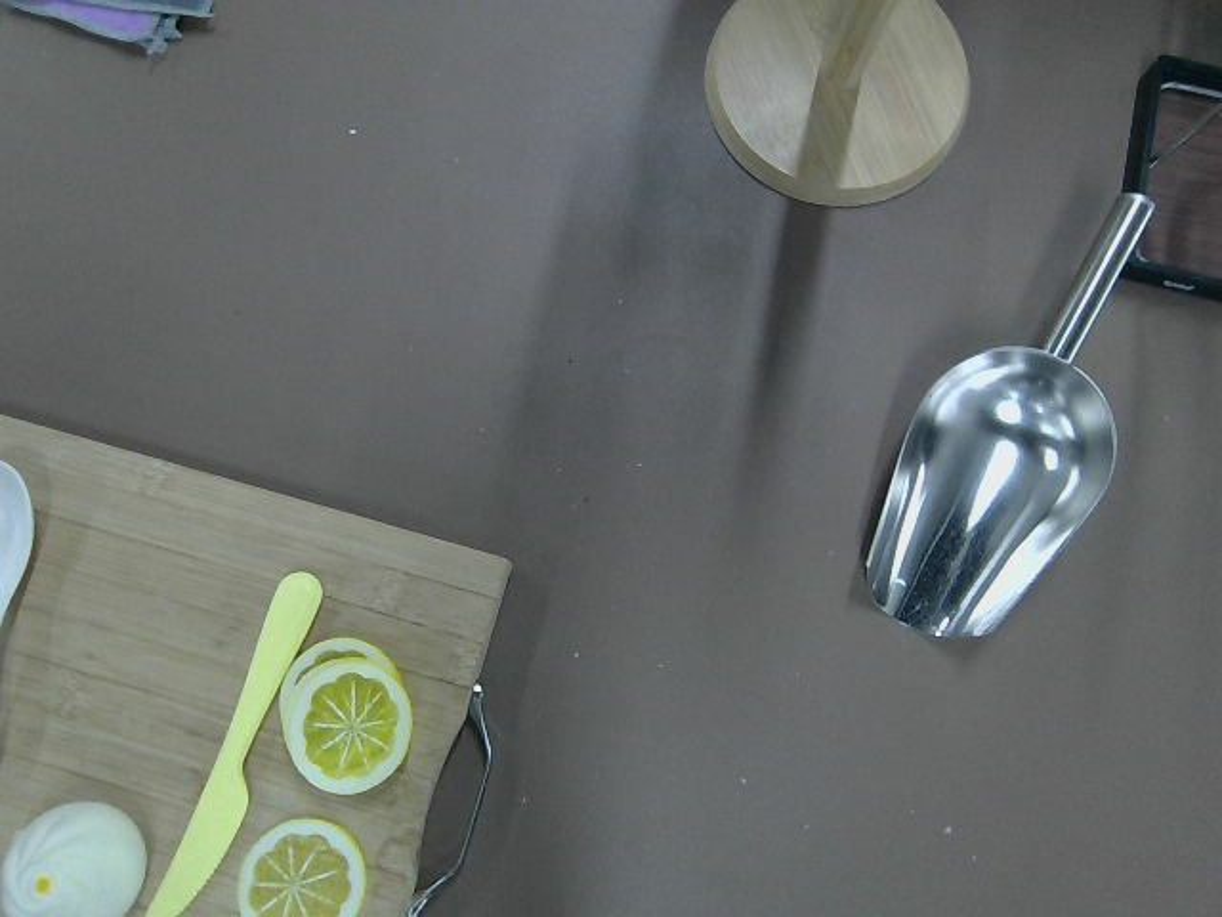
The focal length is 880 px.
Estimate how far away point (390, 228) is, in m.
0.492
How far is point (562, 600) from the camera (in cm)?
45.3
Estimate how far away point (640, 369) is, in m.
0.477
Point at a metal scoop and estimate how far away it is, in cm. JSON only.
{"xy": [1007, 457], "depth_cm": 44.1}
